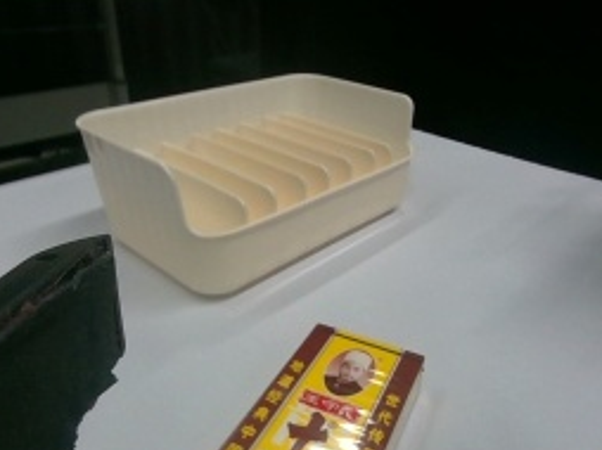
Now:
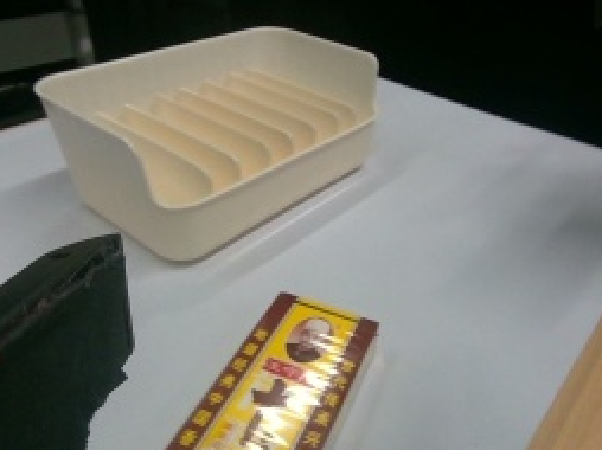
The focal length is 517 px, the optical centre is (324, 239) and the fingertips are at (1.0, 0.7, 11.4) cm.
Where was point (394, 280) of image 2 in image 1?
[436, 317]
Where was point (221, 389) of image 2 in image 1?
[254, 422]
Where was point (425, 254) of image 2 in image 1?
[467, 292]
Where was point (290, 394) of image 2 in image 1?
[329, 429]
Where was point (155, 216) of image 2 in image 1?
[187, 245]
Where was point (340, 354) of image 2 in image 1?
[383, 387]
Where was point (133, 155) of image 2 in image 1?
[169, 179]
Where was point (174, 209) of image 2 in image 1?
[208, 237]
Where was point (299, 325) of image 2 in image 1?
[339, 357]
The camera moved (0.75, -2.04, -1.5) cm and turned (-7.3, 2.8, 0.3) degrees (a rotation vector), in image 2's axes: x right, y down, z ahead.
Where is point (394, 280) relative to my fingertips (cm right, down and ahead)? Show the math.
Match in image 1: (436, 317)
Lens distortion: small
Without the rotation = (436, 317) rotated by (7.3, -2.8, -0.3) degrees = (409, 250)
Shift in y = 250 − 280 = -30 px
Pixels from centre = 250 − 239 = 11 px
Depth = (focal length × move down − pixels from centre × move ahead) ÷ shift = (517 × (-2.04) − 11 × (-1.5)) ÷ (-30) = (-1054.68 − (-16.5)) ÷ (-30) = -1038.18 ÷ (-30) = 34.6 cm
Right of the camera = (x − centre x) × depth ÷ focal length = (394 − 324) × 34.6 ÷ 517 = 4.7 cm
Down from the camera = (y − centre y) × depth ÷ focal length = (280 − 239) × 34.6 ÷ 517 = 2.7 cm
From the fingertips = (right, down, depth) − fingertips = (4.7, 2.7, 34.6) − (1.0, 0.7, 11.4) = (3.7, 2.0, 23.2) cm
Between the fingers? no
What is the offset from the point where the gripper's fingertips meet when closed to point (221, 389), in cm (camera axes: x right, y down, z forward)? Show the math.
Match in image 1: (254, 422)
Lens distortion: small
Without the rotation = (254, 422) rotated by (7.3, -2.8, -0.3) degrees = (232, 352)
Shift in y = 352 − 389 = -37 px
Pixels from centre = 352 − 239 = 113 px
Depth = (focal length × move down − pixels from centre × move ahead) ÷ shift = (517 × (-2.04) − 113 × (-1.5)) ÷ (-37) = (-1054.68 − (-169.5)) ÷ (-37) = -885.18 ÷ (-37) = 23.9 cm
Right of the camera = (x − centre x) × depth ÷ focal length = (221 − 324) × 23.9 ÷ 517 = -4.8 cm
Down from the camera = (y − centre y) × depth ÷ focal length = (389 − 239) × 23.9 ÷ 517 = 6.9 cm
From the fingertips = (right, down, depth) − fingertips = (-4.8, 6.9, 23.9) − (1.0, 0.7, 11.4) = (-5.8, 6.2, 12.5) cm
Between the fingers? no
